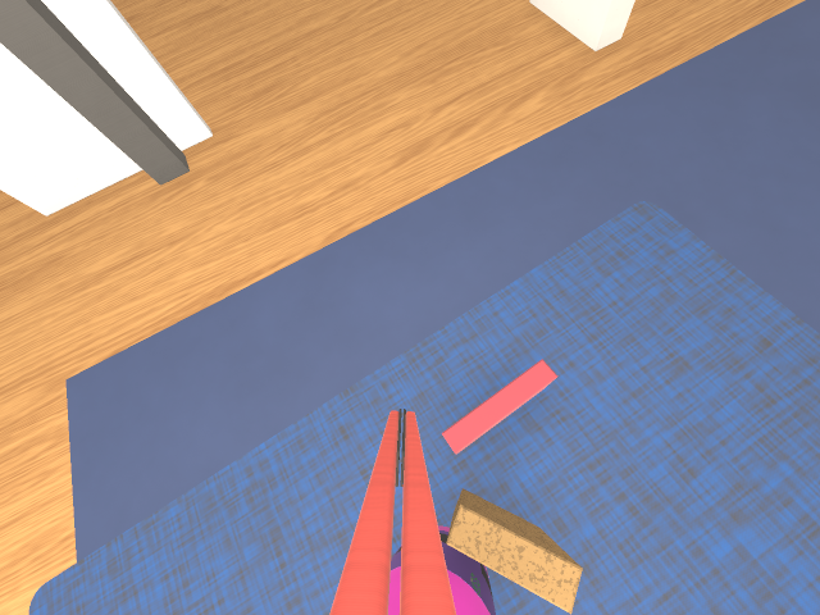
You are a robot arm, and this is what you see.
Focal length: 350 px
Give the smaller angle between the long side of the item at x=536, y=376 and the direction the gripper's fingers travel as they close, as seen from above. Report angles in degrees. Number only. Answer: 36
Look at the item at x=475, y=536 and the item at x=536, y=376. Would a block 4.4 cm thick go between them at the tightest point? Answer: No.
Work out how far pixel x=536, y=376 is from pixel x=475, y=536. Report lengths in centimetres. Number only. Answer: 10.0
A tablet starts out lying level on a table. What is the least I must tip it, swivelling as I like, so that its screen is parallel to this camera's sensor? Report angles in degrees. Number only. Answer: 24
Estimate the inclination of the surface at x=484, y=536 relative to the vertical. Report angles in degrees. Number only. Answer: 90
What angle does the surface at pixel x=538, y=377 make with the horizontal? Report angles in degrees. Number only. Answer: 0
